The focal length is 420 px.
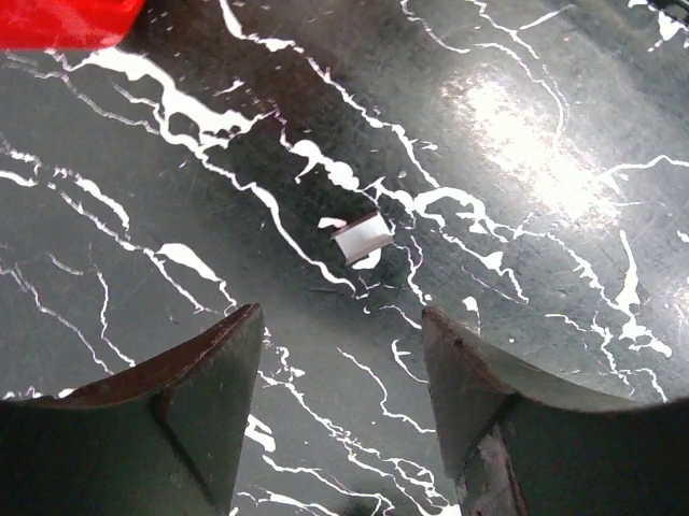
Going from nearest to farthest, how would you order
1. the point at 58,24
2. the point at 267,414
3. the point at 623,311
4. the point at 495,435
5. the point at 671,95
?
the point at 495,435, the point at 58,24, the point at 671,95, the point at 623,311, the point at 267,414

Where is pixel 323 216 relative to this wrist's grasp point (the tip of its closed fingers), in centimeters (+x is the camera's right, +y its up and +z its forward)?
(-0.7, 3.7, 2.0)

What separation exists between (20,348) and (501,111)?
0.238m

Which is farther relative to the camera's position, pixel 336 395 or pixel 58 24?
pixel 336 395

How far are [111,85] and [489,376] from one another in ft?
0.538

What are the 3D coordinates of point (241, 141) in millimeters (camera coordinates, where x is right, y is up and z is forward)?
(-40, 46, 161)

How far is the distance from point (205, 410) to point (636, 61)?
0.574 ft

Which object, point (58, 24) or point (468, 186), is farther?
point (468, 186)

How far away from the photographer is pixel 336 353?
190 millimetres

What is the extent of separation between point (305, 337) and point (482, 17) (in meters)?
0.142

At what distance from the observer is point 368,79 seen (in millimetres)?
151

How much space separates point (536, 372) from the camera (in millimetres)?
88

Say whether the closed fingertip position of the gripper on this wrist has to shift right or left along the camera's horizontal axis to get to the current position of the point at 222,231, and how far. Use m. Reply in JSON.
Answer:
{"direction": "left", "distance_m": 0.049}

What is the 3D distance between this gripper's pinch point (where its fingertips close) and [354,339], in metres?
0.041

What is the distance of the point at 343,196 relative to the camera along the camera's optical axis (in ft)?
0.544

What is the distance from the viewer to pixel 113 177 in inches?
6.62

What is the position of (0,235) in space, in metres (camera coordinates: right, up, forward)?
(-0.149, 0.011, 0.179)

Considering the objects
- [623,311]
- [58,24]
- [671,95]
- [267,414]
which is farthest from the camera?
[267,414]

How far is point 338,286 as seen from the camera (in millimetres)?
179

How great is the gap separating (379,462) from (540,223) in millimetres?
139

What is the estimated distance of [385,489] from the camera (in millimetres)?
216

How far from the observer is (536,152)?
0.156 meters

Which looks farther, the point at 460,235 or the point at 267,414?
the point at 267,414

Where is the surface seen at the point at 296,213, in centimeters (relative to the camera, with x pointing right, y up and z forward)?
(-2.0, 2.0, 16.9)

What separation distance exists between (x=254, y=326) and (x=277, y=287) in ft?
0.146

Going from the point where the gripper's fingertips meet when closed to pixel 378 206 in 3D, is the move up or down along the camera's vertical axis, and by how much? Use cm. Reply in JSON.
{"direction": "up", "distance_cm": 4.1}

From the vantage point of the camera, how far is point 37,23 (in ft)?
0.339
